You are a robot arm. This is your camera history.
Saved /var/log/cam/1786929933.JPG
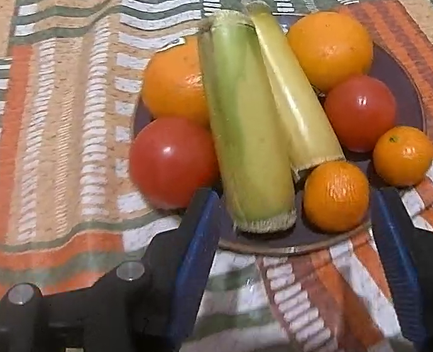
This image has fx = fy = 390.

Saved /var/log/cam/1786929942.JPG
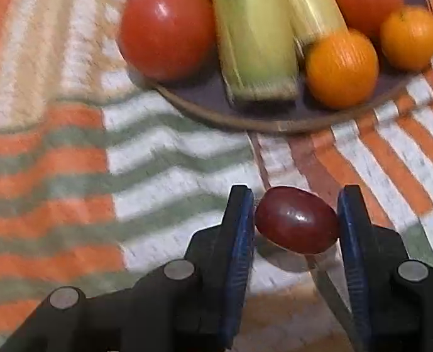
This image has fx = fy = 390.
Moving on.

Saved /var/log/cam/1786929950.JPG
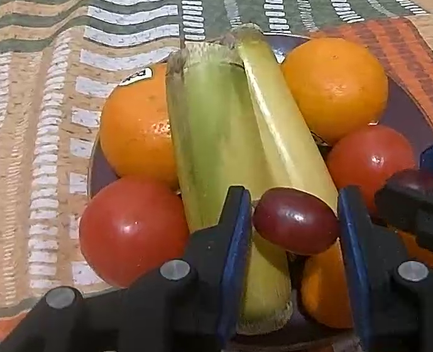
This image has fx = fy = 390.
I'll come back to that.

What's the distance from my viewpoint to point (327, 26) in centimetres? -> 28.5
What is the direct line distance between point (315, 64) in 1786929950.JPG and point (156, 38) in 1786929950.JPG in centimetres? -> 13.3
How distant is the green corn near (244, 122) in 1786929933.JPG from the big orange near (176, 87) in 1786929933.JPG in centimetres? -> 5.6
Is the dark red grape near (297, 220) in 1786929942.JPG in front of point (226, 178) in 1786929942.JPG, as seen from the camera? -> yes
